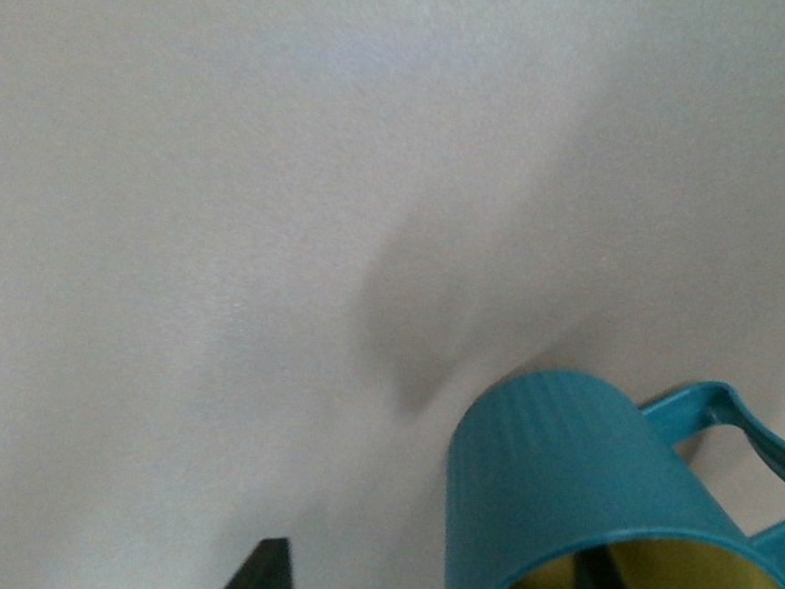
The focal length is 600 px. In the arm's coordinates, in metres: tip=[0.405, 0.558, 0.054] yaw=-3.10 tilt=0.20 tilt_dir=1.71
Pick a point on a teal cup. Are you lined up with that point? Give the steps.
Teal cup: at (564, 468)
Spot straight below the gripper: (438, 465)
Error right in the image ≈ 0.032 m
Error up in the image ≈ 0.034 m
Image right, in the arm's axes = (cos(yaw), sin(yaw)) = (cos(-3.10), sin(-3.10)) = (-0.999, -0.042)
Image up, in the arm's axes = (-sin(yaw), cos(yaw)) = (0.042, -0.999)
Move = error right × image right + error up × image up = 0.032 × (-0.999, -0.042) + 0.034 × (0.042, -0.999) = (-0.031, -0.035) m
Goal = tip + move = (0.405, 0.558) + (-0.031, -0.035) = (0.374, 0.523) m
Length of the move = √((-0.031)² + (-0.035)²) = 0.047 m
Lined up (within 0.02 m)? 0.047 ≥ 0.02, so no
